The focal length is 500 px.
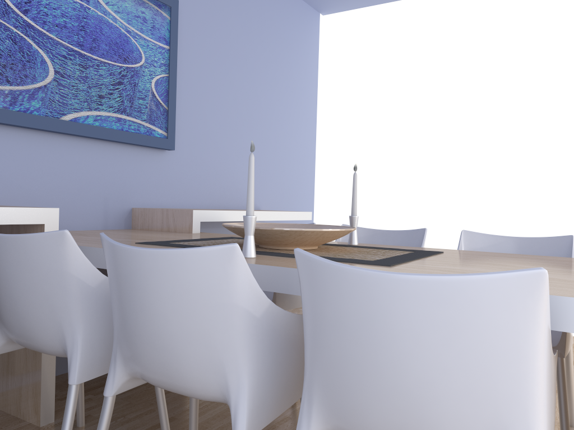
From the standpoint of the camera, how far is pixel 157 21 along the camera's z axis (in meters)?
2.85

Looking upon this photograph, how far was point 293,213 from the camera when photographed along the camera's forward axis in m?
3.47

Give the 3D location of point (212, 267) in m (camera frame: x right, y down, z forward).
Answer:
(-0.16, 0.11, 1.05)

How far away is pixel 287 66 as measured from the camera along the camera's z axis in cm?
421

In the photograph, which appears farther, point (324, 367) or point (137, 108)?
point (137, 108)

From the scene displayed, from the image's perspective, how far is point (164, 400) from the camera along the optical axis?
1.66 meters

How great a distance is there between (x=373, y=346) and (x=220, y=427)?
1.32m

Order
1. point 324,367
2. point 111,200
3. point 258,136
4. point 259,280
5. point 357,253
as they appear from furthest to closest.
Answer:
point 258,136, point 111,200, point 357,253, point 259,280, point 324,367

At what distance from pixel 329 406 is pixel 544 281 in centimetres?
46

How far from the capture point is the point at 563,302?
0.94 m

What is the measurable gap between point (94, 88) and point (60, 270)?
1.44 metres

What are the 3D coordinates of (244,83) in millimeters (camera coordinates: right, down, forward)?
(-318, -976, 3692)

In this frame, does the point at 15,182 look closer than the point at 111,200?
Yes

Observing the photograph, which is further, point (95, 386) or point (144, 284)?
point (95, 386)

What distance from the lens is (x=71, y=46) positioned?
239 cm

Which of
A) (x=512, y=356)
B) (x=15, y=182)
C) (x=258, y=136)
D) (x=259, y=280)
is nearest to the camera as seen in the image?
(x=512, y=356)

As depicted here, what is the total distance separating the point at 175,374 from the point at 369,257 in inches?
28.0

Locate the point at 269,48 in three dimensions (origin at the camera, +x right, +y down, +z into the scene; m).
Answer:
(-0.14, -1.33, 3.97)

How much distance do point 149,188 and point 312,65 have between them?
2.29 m

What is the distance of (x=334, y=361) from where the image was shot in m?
0.91

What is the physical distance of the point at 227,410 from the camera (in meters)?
2.11

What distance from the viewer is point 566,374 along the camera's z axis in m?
2.01

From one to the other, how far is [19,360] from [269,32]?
117 inches
